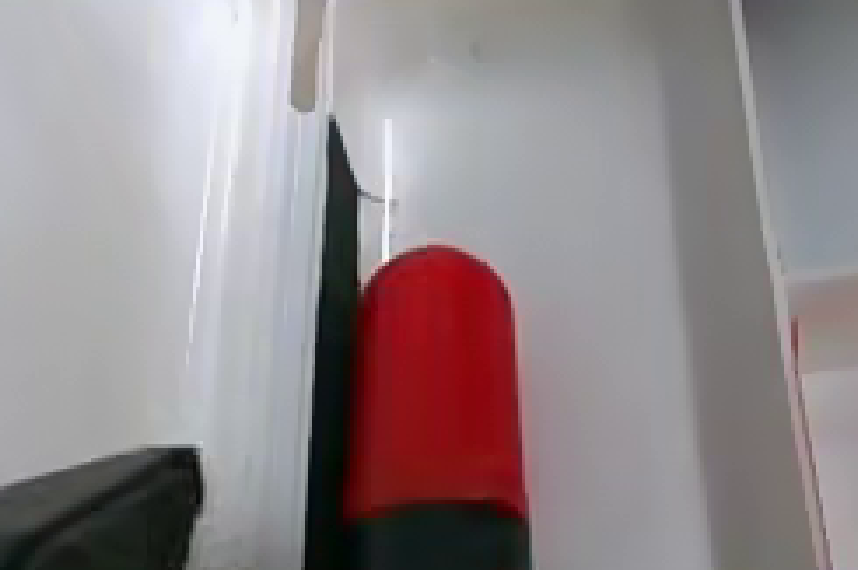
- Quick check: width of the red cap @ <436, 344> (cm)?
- 1.6 centimeters
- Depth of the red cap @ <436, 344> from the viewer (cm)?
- 13.5 centimeters
